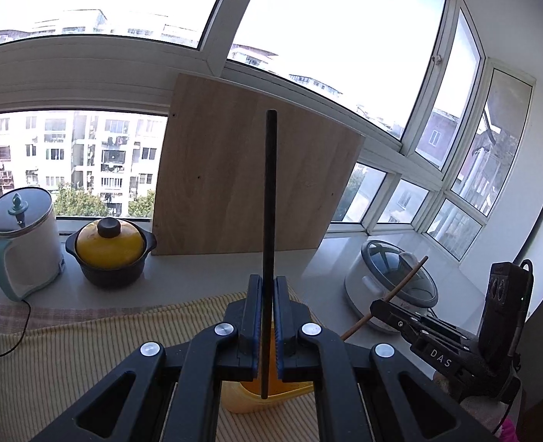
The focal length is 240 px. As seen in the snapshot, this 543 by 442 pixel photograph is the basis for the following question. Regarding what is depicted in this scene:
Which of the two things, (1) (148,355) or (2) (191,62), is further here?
(2) (191,62)

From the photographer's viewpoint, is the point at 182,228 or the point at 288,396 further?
the point at 182,228

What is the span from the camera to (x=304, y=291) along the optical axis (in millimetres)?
613

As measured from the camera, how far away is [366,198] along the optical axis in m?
1.042

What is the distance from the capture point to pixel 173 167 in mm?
445

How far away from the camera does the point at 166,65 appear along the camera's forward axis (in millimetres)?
348

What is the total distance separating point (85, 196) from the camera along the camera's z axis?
45.7cm

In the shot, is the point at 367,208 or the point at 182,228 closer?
the point at 182,228

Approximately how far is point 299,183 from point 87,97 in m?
0.549

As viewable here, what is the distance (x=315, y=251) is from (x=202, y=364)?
30.50 inches

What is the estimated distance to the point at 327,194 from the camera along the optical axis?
71.2 centimetres

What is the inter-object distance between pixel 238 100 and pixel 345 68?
41.5cm

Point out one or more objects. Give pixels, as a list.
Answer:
- striped yellow cloth (72, 364)
- yellow plastic tub (265, 397)

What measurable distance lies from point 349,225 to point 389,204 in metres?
0.347

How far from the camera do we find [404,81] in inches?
29.29

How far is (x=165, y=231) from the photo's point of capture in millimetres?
508

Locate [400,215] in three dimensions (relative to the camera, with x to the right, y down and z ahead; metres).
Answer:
(0.831, -0.035, 1.369)

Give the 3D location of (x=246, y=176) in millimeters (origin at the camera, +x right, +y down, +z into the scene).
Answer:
(-58, -103, 540)
